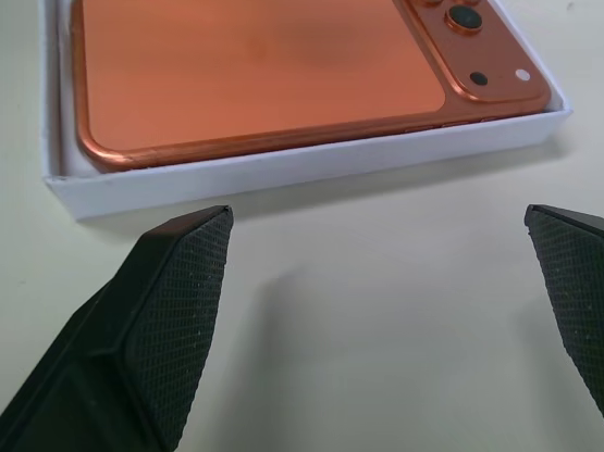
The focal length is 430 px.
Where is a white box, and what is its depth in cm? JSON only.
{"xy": [93, 193], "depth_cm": 11.3}
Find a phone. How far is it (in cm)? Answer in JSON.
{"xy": [264, 47], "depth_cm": 14.4}
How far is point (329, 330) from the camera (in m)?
0.12
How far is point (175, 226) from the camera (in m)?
0.08
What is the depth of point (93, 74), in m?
0.12
